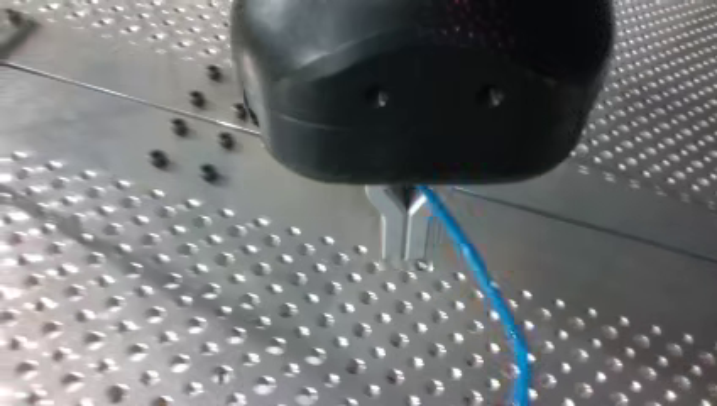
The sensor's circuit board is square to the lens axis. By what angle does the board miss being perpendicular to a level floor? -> Approximately 49°.
